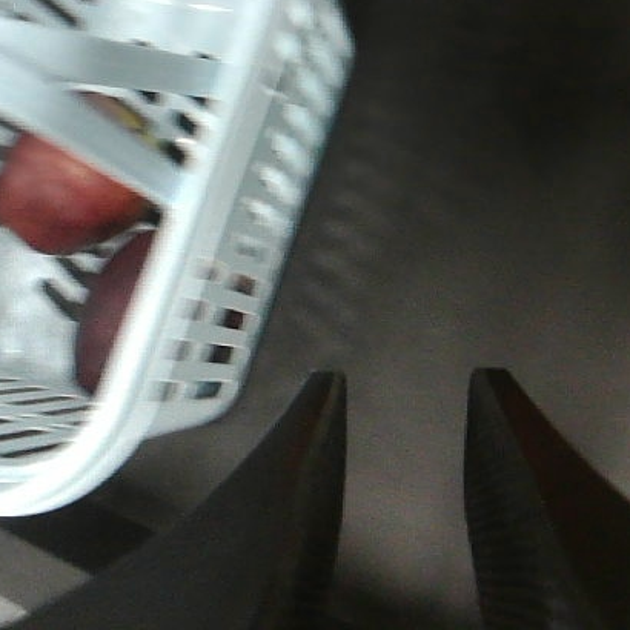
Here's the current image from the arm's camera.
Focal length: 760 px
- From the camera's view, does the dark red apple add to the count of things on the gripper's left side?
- yes
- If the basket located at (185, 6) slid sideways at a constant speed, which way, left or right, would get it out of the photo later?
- right
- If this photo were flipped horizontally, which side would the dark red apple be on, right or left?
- right
